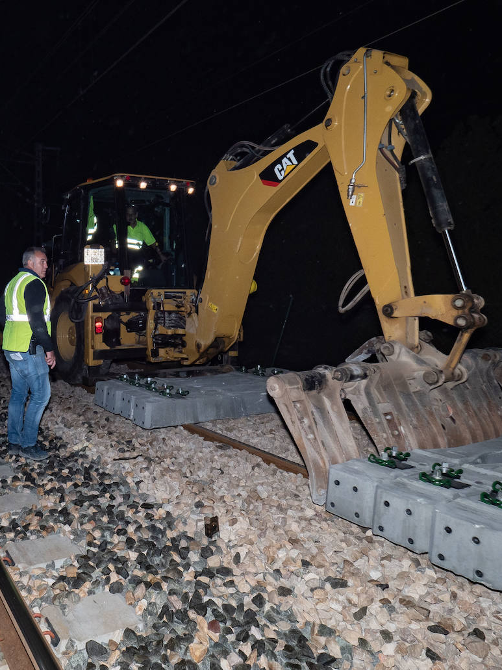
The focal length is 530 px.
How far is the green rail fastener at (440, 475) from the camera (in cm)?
337.5
